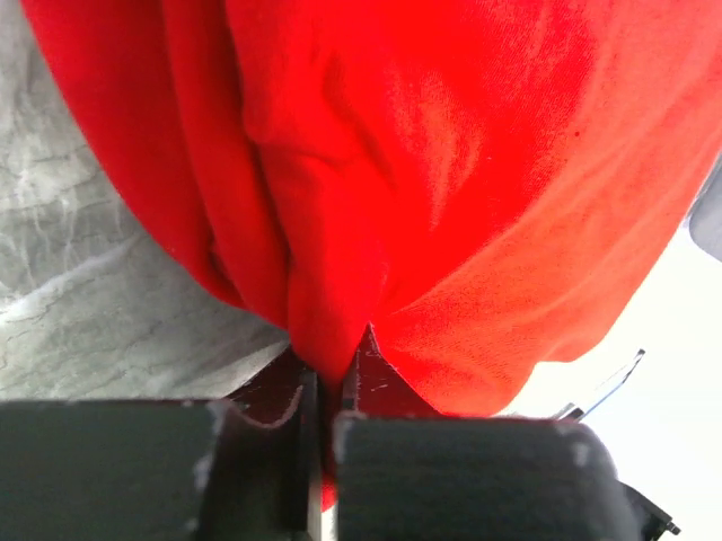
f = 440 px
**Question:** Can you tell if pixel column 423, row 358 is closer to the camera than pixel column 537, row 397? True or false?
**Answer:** True

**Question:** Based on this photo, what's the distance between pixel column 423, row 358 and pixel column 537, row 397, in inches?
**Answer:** It's about 12.1 inches.

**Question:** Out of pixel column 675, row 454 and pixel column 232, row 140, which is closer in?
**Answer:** Pixel column 232, row 140 is closer to the camera.

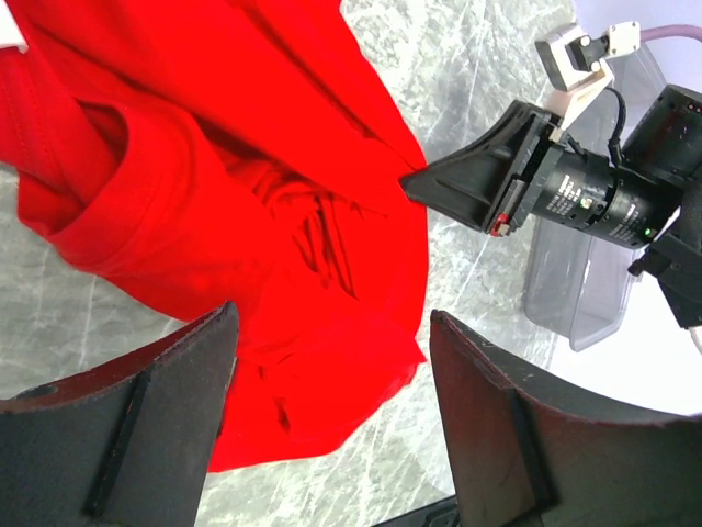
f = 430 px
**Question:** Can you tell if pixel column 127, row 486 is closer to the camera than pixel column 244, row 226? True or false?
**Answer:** True

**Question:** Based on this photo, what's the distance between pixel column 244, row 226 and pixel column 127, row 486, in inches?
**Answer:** It's about 6.4 inches.

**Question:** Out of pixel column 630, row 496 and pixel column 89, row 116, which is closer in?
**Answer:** Pixel column 630, row 496 is closer to the camera.

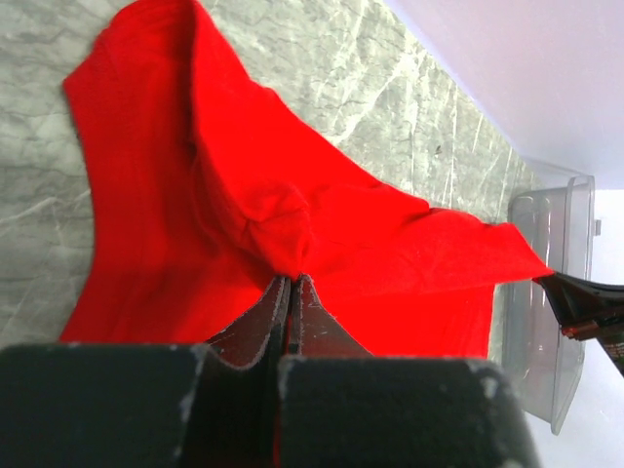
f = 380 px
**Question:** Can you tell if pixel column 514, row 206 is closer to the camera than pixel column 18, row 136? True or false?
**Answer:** False

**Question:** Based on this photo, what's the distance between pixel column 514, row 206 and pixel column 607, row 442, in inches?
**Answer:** It's about 21.7 inches.

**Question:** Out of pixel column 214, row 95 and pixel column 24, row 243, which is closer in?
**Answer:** Pixel column 24, row 243 is closer to the camera.

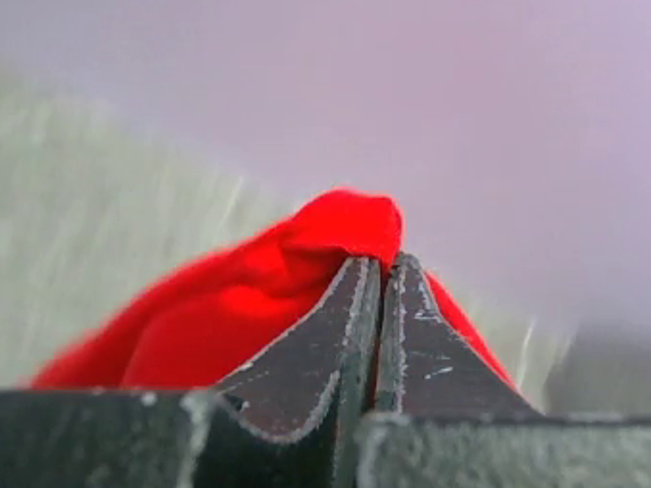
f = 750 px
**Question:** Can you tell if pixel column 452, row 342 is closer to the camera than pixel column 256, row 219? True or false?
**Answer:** True

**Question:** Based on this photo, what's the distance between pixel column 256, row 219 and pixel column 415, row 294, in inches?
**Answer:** It's about 28.6 inches.

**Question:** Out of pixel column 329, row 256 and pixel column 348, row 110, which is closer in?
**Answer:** Pixel column 329, row 256 is closer to the camera.

